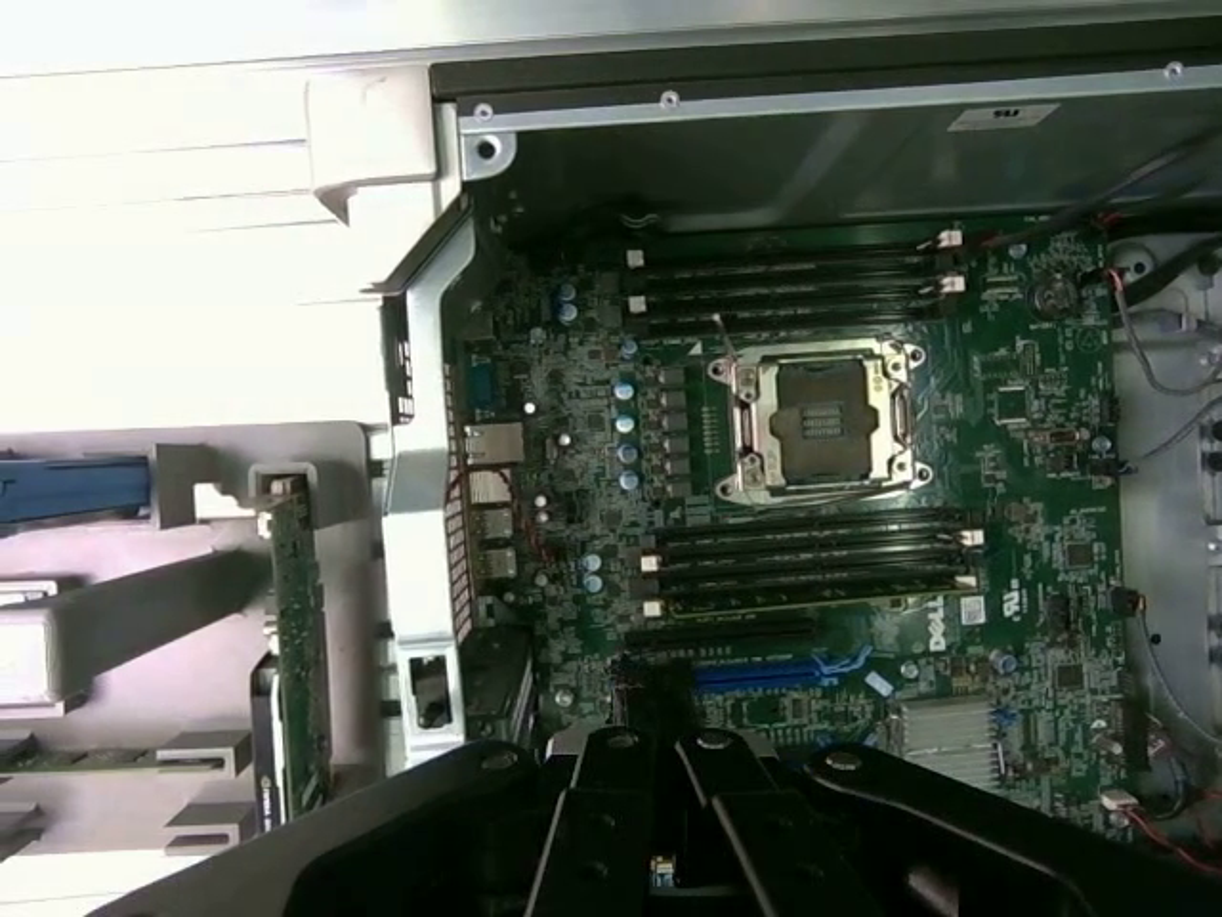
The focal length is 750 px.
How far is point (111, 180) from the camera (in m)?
0.360
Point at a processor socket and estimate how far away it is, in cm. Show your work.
Location: (821, 409)
Endpoints: (734, 428), (911, 415)
Apparent span = sqrt((911 - 734)**2 + (428 - 415)**2) = 177 px
Actual span ~ 8.3 cm
Distance from the camera = focal length * actual span / apparent span = 750 * 8.3 / 177 = 35.2 cm
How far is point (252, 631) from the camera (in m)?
0.363
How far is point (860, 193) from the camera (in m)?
0.308
